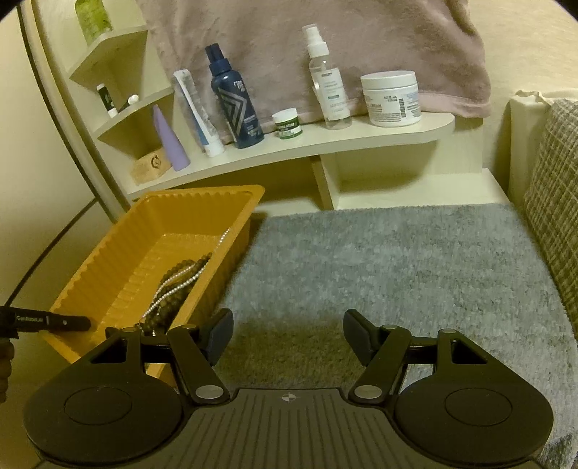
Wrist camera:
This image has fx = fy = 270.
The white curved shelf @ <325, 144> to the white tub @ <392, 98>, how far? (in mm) 91 millimeters.
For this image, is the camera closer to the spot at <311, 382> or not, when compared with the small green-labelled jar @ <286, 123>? Yes.
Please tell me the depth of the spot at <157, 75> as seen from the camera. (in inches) 13.4 inches.
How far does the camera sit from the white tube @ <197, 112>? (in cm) 32.3 centimeters.
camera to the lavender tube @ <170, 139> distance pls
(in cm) 35.6 centimeters.
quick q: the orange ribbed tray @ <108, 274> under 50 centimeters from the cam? Yes.
